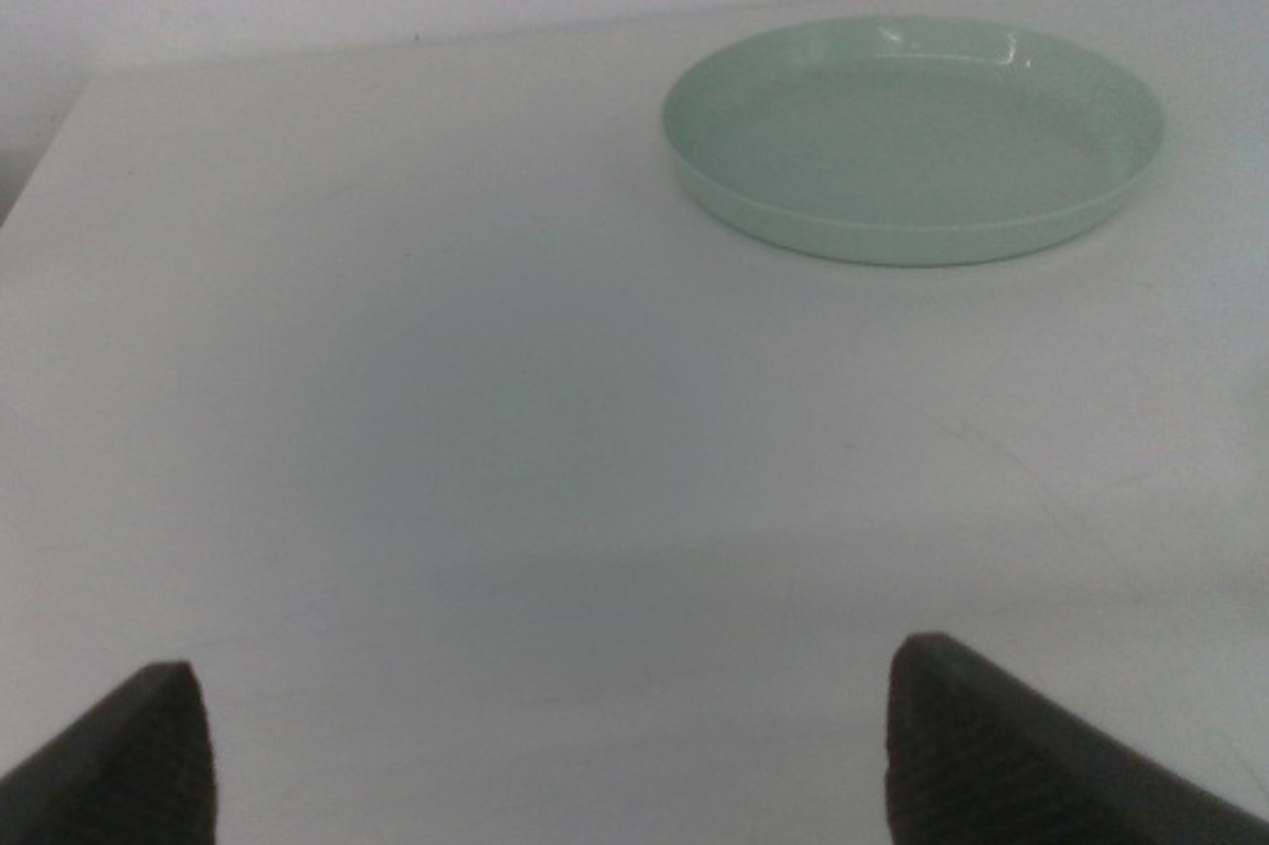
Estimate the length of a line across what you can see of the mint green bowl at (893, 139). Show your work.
Physical span ≈ 17.9 cm
Opposite edges: (668, 141), (1159, 141)
Span in the image = 1159 − 668 = 491 px
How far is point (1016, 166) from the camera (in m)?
0.425
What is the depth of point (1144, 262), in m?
0.371
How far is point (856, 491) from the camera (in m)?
0.300
